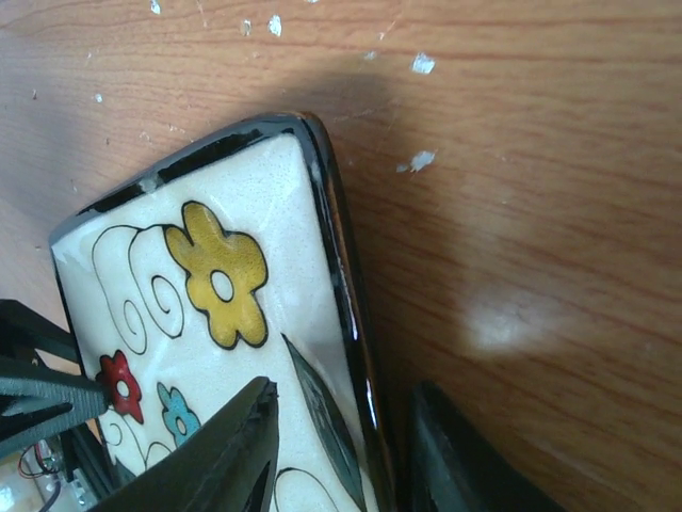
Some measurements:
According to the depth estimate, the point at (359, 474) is 9 cm from the camera.
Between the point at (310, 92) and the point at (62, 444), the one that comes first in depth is the point at (310, 92).
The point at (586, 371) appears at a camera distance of 7 cm.
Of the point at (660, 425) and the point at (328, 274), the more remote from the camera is the point at (328, 274).
